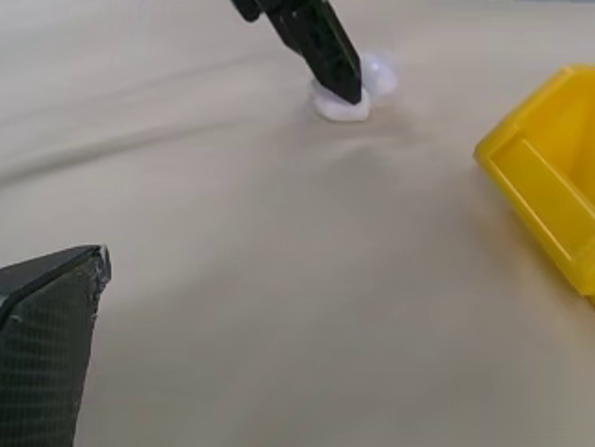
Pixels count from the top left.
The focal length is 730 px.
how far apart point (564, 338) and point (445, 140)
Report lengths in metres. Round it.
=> ~0.19 meters.
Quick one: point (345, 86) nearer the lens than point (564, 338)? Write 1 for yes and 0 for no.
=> 0
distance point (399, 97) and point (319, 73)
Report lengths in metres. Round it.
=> ~0.08 meters.
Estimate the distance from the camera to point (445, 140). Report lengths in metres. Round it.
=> ~0.46 meters.
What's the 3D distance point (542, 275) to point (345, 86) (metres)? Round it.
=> ~0.18 meters.
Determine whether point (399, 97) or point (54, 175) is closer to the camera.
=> Point (54, 175).
